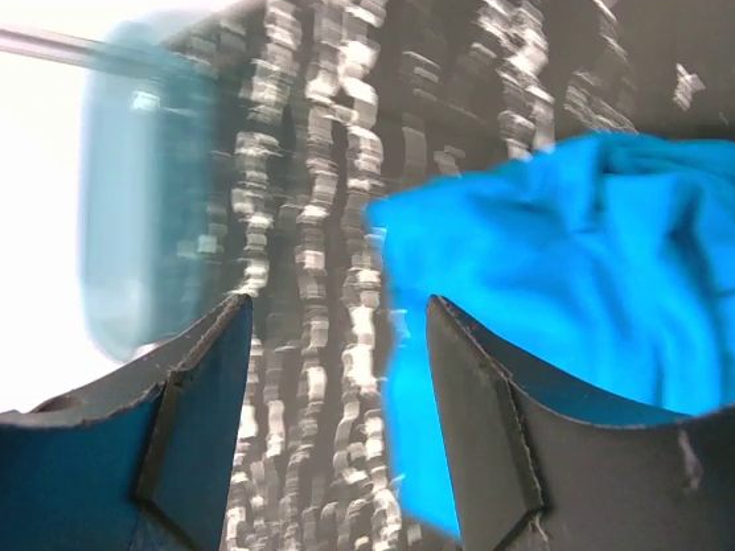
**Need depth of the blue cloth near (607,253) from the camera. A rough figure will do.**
Maybe 214 mm.

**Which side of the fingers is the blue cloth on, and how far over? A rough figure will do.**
I'd say 112 mm to the right.

